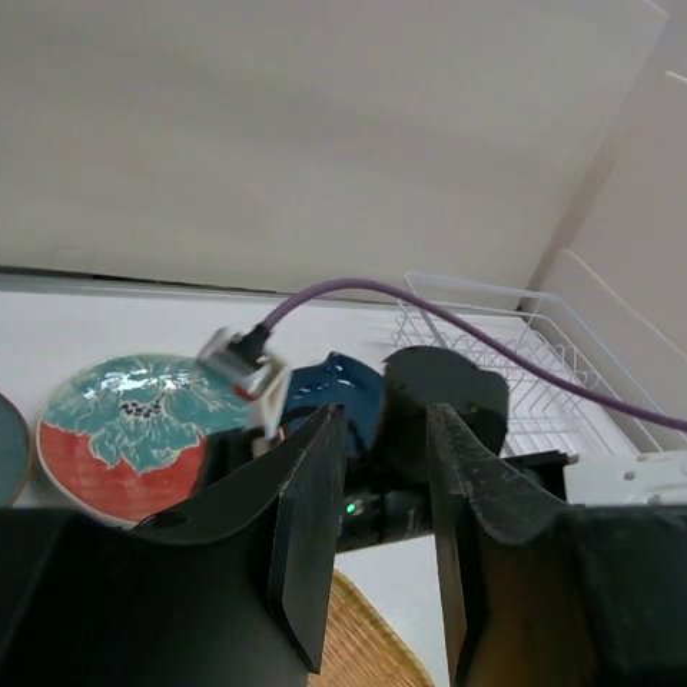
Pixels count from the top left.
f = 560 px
which way to nudge the arm for the woven plate at (365, 654), left or right left
what's the forward distance to the woven plate at (365, 654) from the fingertips along the gripper's axis
Give it in inches. Around 0.4 inches to go.
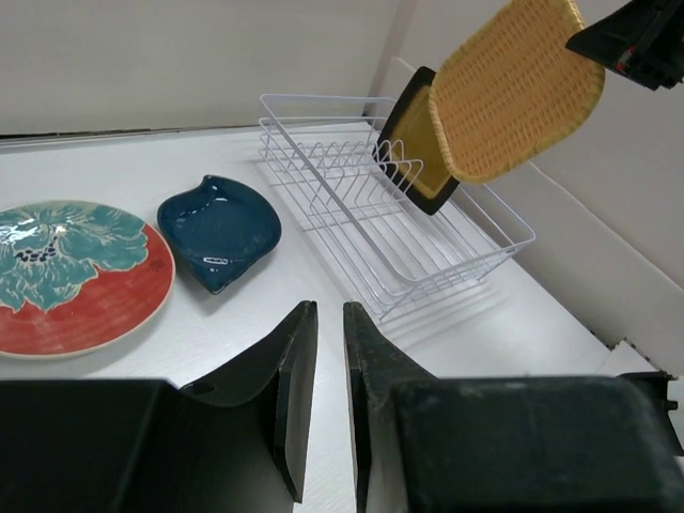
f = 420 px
which way to nudge the arm for the woven plate at (511, 93), left or right right
what's the forward distance to the woven plate at (511, 93) from the fingertips along the gripper's axis
Give it in inches. Around 14.5 inches to go.
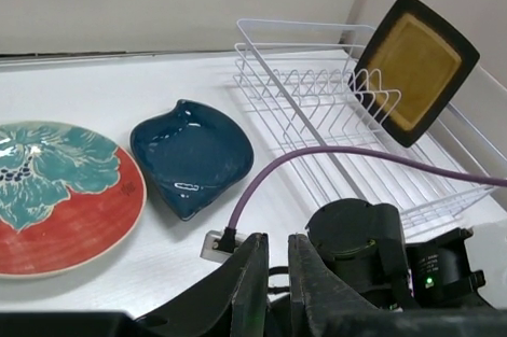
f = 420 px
which way to nudge the arm for the floral plate at (44, 196), left or right left
what's the forward distance to the floral plate at (44, 196) from the fingertips along the gripper's axis
Give it in inches. Around 8.1 inches to go.
